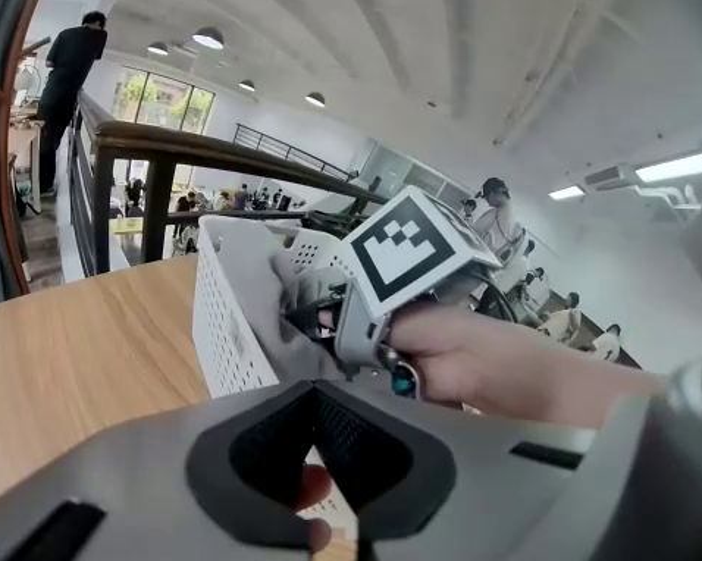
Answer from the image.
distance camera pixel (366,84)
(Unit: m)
4.640 meters

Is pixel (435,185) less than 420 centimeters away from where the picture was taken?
no

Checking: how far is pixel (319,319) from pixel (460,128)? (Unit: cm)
630.7 centimeters

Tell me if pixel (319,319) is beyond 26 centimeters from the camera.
no

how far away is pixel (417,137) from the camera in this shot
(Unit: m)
4.964 meters

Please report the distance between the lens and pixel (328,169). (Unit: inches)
229.4 inches

